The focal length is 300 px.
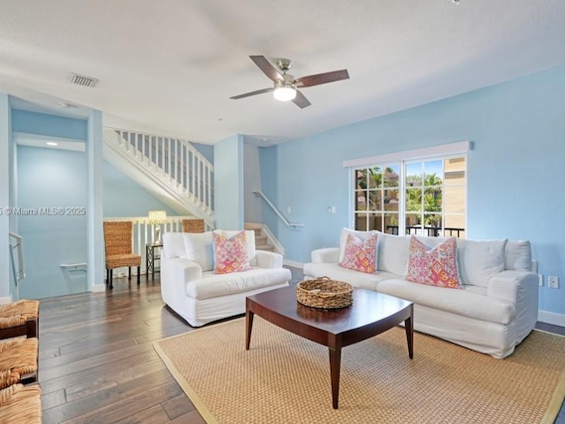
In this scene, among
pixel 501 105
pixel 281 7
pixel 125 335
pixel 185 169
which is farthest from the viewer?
pixel 185 169

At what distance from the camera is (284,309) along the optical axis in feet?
7.19

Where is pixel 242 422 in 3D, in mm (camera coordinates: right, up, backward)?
(-217, -1140, -1644)

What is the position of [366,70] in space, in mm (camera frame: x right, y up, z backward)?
(817, 1380, -2988)

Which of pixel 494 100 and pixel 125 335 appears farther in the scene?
pixel 494 100

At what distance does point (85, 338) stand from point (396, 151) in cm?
427

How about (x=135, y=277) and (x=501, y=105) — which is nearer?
(x=501, y=105)

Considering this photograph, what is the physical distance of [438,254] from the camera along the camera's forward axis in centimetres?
293

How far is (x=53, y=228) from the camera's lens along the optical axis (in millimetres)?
5543

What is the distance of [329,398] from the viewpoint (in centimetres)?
184

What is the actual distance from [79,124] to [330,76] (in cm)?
394

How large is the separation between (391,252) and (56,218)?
587cm

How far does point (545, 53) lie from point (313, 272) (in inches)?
119

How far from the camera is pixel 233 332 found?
9.25 ft

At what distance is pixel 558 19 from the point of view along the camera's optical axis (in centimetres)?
224

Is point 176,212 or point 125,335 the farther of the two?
point 176,212

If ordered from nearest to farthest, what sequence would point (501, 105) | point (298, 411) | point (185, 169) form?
point (298, 411), point (501, 105), point (185, 169)

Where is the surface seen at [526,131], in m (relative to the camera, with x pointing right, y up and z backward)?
(2.56, 0.84, -3.28)

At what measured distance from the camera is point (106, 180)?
607 centimetres

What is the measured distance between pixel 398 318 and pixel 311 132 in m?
4.02

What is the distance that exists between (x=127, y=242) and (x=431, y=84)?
4706 mm

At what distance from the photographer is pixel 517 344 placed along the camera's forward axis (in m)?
2.58

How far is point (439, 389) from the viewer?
1952mm
